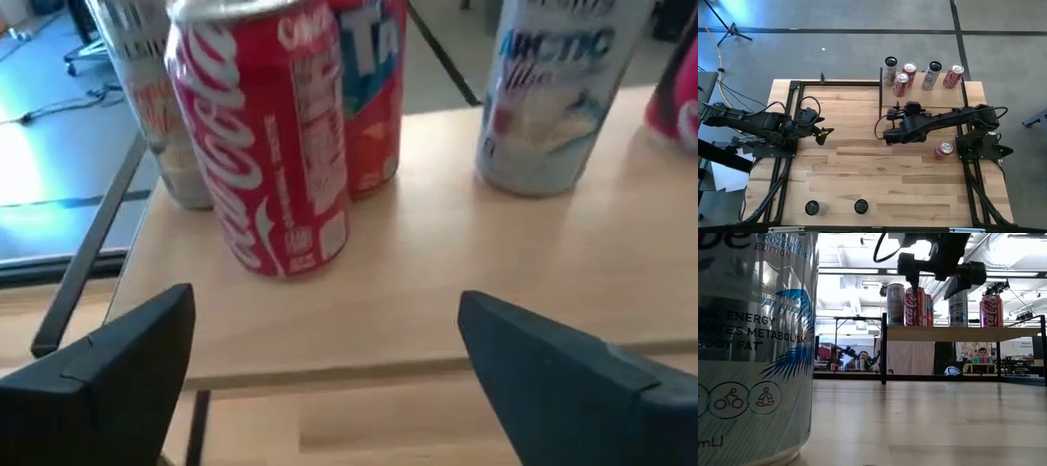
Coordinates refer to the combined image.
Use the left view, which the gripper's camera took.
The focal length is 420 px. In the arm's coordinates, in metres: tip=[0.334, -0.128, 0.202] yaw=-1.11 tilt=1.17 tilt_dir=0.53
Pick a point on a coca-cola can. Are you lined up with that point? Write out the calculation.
Coca-cola can: pixel (269, 144)
Going straight down, the gripper lands at: (355, 418)
Gap right in the image ≈ -0.019 m
Gap up in the image ≈ 0.067 m
Image right, in the arm's axes = (cos(yaw), sin(yaw)) = (cos(-1.11), sin(-1.11)) = (0.445, -0.896)
Image up, in the arm's axes = (-sin(yaw), cos(yaw)) = (0.896, 0.445)
Move = gap right * image right + gap up * image up = -0.019 * (0.445, -0.896) + 0.067 * (0.896, 0.445) = (0.052, 0.047) m
Target = tip + move = (0.334, -0.128) + (0.052, 0.047) = (0.386, -0.081) m
Length of the move = sqrt(0.052^2 + 0.047^2) = 0.070 m
Lined up (within 0.02 m)? 0.070 >= 0.02, so no
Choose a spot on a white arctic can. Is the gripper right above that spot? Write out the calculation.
White arctic can: pixel (549, 91)
Going straight down, the gripper lands at: (355, 418)
Gap right in the image ≈ 0.103 m
Gap up in the image ≈ 0.115 m
Image right, in the arm's axes = (cos(yaw), sin(yaw)) = (cos(-1.11), sin(-1.11)) = (0.445, -0.896)
Image up, in the arm's axes = (-sin(yaw), cos(yaw)) = (0.896, 0.445)
Move = gap right * image right + gap up * image up = 0.103 * (0.445, -0.896) + 0.115 * (0.896, 0.445) = (0.149, -0.041) m
Target = tip + move = (0.334, -0.128) + (0.149, -0.041) = (0.483, -0.169) m
Length of the move = sqrt(0.149^2 + (-0.041)^2) = 0.155 m
Lined up (within 0.02 m)? 0.155 >= 0.02, so no
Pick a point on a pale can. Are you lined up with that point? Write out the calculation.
Pale can: pixel (153, 104)
Going straight down, the gripper lands at: (355, 418)
Gap right in the image ≈ -0.083 m
Gap up in the image ≈ 0.129 m
Image right, in the arm's axes = (cos(yaw), sin(yaw)) = (cos(-1.11), sin(-1.11)) = (0.445, -0.896)
Image up, in the arm's axes = (-sin(yaw), cos(yaw)) = (0.896, 0.445)
Move = gap right * image right + gap up * image up = -0.083 * (0.445, -0.896) + 0.129 * (0.896, 0.445) = (0.079, 0.132) m
Target = tip + move = (0.334, -0.128) + (0.079, 0.132) = (0.413, 0.004) m
Length of the move = sqrt(0.079^2 + 0.132^2) = 0.154 m
Lined up (within 0.02 m)? 0.154 >= 0.02, so no
